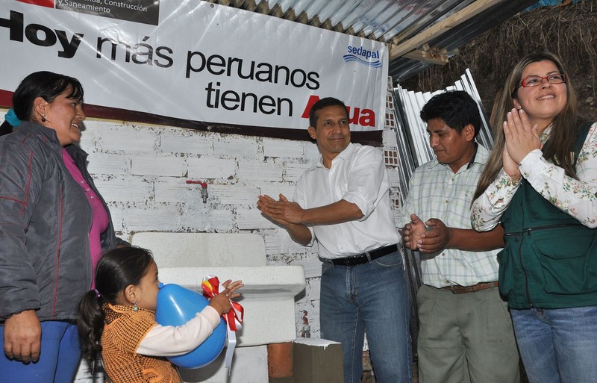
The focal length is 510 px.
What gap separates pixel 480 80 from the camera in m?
5.33

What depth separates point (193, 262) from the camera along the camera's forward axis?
2898mm

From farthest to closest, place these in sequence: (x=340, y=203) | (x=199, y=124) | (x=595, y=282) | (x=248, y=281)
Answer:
(x=199, y=124) → (x=340, y=203) → (x=248, y=281) → (x=595, y=282)

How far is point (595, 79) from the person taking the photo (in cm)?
439

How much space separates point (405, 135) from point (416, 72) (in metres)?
0.57

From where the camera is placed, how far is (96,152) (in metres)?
2.91

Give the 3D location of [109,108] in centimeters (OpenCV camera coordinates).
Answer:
(-108, -47, 289)

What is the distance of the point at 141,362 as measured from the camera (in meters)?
1.80

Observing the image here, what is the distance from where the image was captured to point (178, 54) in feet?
10.1

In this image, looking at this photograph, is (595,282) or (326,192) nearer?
(595,282)

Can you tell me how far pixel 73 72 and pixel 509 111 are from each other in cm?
223

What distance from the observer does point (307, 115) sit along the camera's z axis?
3492 millimetres

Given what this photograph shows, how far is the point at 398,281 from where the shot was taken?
2674 mm

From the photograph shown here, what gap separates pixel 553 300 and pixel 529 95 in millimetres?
726

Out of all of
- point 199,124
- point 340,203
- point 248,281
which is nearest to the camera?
point 248,281

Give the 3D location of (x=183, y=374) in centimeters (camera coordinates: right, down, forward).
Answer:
(-52, 83, 229)

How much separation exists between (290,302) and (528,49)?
151 inches

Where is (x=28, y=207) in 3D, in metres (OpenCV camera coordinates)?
(-0.97, 0.06, 1.81)

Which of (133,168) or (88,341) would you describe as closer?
(88,341)

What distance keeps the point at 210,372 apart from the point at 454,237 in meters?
1.28

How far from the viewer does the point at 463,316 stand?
8.02 ft

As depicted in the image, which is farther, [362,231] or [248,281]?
[362,231]

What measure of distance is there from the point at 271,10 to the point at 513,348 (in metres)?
2.49
